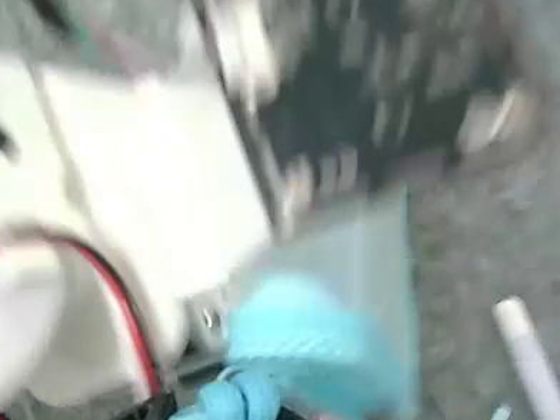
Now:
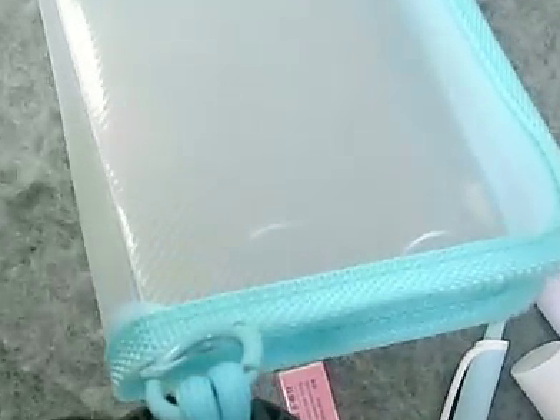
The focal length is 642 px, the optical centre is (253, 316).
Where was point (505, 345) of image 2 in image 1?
out of view
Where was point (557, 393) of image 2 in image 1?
out of view
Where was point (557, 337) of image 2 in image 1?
out of view
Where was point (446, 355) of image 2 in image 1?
out of view
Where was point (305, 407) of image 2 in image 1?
out of view
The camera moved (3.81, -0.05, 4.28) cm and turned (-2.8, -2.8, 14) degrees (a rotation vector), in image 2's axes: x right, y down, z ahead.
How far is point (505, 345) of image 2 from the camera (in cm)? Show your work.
Match in image 1: out of view, so can't triangulate
Estimated depth ≈ 22.4 cm
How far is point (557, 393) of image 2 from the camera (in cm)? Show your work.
Match in image 1: out of view, so can't triangulate
Estimated depth ≈ 21.7 cm
